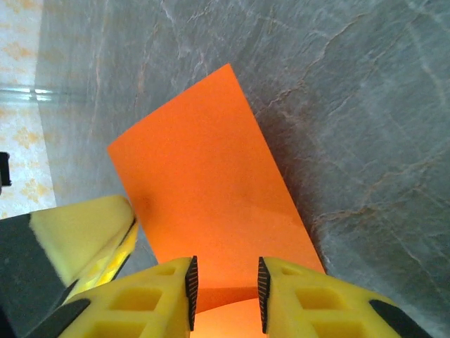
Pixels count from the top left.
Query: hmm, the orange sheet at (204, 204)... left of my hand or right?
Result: left
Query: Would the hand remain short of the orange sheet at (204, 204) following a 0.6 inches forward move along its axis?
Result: yes
